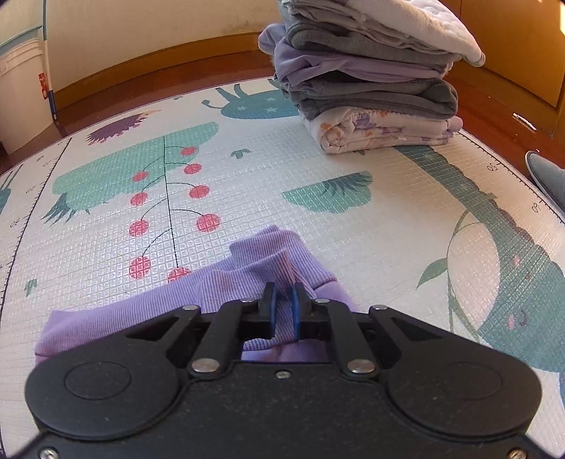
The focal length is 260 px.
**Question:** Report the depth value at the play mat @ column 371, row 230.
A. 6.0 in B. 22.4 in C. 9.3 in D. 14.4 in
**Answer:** C.

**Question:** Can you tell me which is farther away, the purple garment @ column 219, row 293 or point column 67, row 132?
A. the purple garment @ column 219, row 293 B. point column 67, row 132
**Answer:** B.

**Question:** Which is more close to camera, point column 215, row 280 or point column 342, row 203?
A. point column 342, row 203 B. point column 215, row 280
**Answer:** B.

